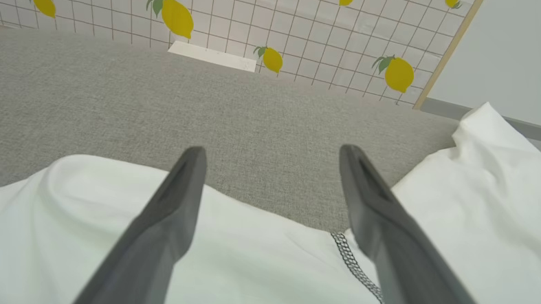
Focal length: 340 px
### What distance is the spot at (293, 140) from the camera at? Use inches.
11.0 inches

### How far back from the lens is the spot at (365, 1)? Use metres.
0.766 metres

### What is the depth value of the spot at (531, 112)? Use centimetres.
114.1 centimetres

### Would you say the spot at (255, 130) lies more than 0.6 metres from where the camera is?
No

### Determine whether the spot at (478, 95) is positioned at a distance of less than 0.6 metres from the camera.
No

